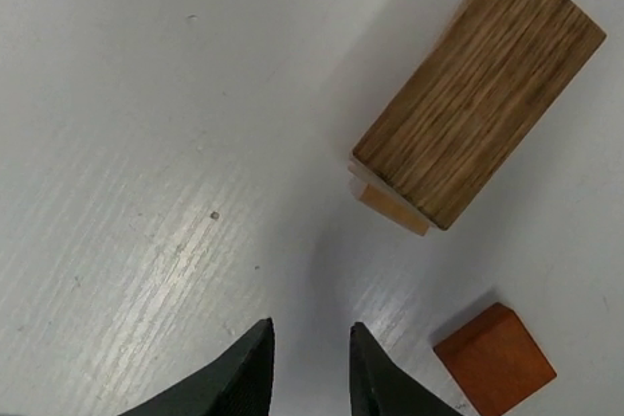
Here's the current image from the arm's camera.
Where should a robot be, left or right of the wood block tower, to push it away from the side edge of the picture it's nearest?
Right
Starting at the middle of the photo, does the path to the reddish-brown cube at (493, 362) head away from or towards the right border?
Towards
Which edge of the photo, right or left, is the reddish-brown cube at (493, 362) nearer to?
Right
